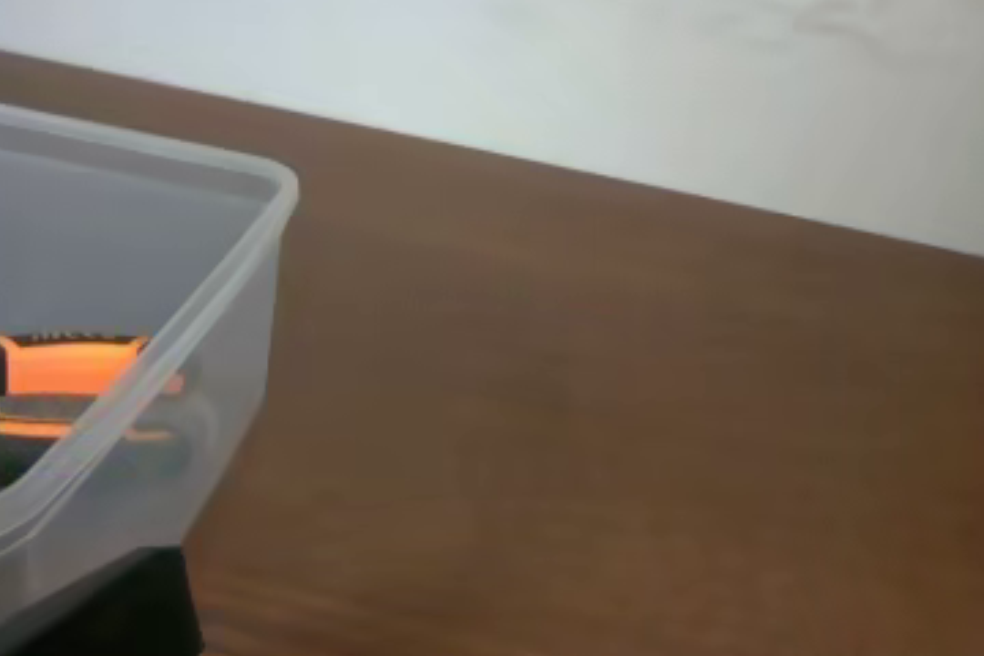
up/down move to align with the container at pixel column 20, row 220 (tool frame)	down: 5.0 cm
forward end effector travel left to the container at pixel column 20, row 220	23.4 cm
